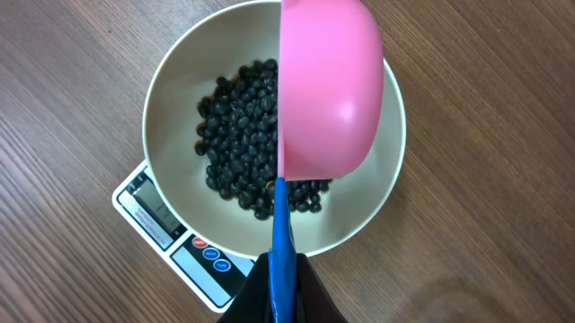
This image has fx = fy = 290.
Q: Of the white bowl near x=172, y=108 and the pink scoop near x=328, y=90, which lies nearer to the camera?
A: pink scoop
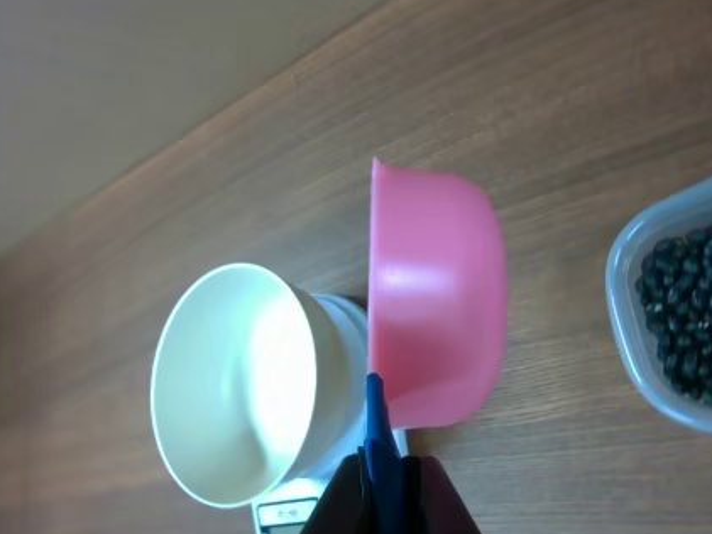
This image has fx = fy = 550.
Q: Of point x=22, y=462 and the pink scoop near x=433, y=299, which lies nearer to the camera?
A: pink scoop near x=433, y=299
